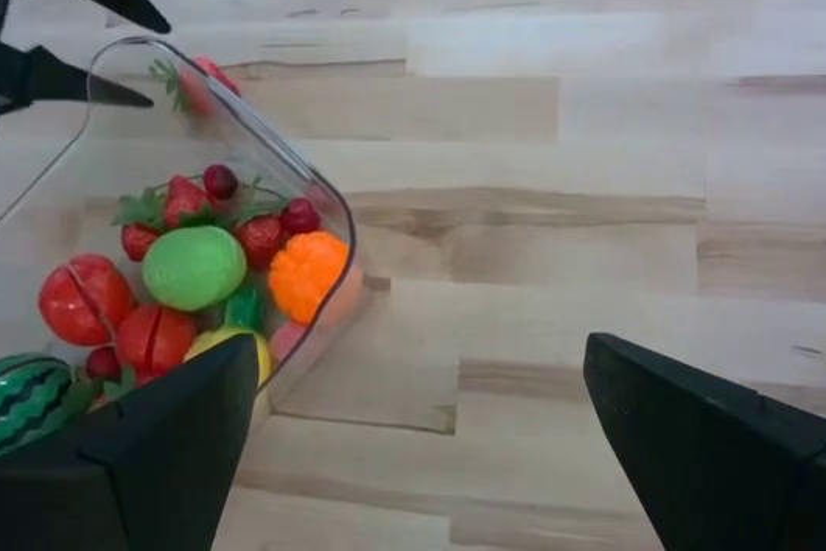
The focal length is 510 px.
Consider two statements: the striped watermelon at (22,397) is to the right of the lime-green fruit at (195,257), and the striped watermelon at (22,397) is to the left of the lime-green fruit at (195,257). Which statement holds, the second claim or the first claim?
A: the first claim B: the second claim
B
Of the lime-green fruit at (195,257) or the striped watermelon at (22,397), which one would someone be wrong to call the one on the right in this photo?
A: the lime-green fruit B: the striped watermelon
B
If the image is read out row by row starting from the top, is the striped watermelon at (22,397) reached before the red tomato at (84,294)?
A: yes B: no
B
